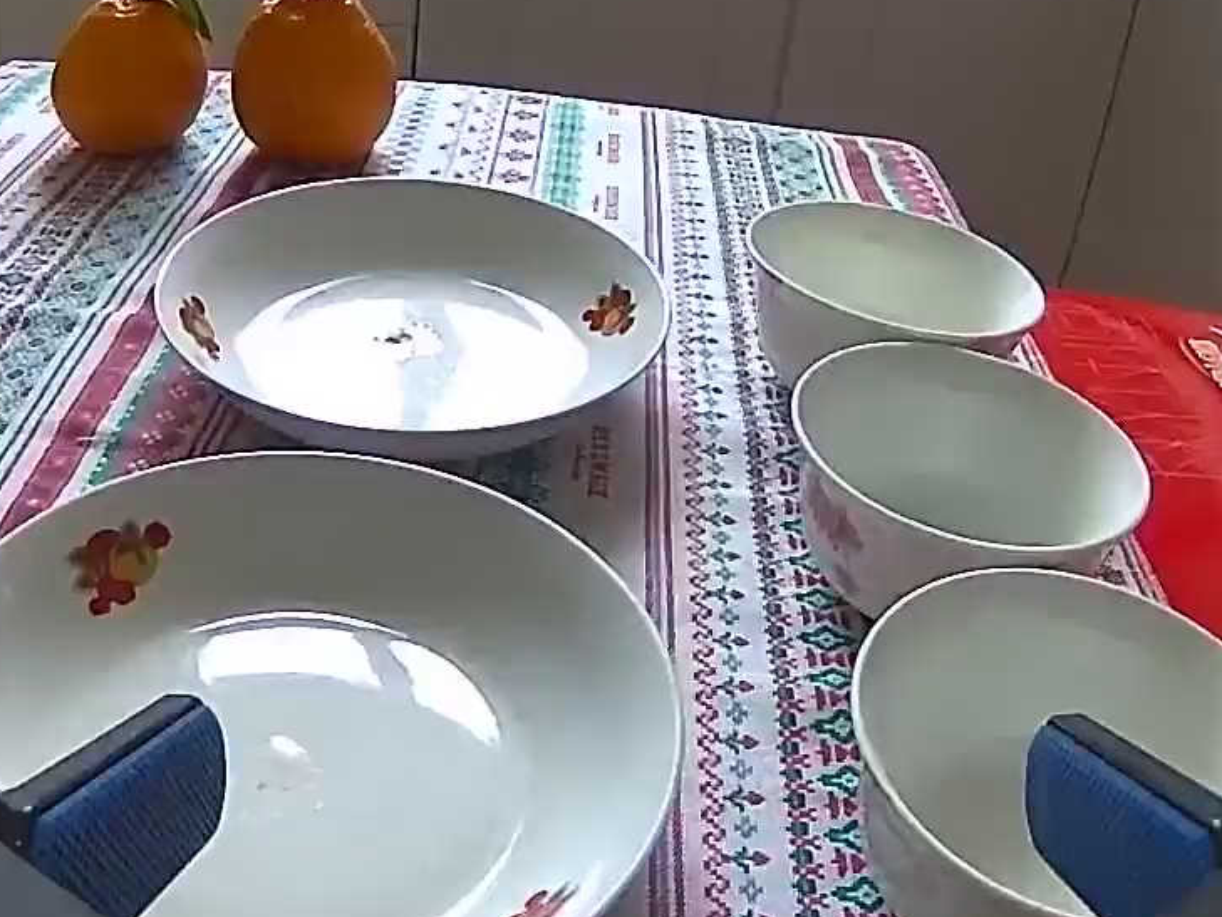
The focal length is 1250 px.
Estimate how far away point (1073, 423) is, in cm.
38.4
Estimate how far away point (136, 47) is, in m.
0.550
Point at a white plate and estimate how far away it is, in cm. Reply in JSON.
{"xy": [398, 317], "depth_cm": 47.6}
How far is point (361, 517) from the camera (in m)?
0.342
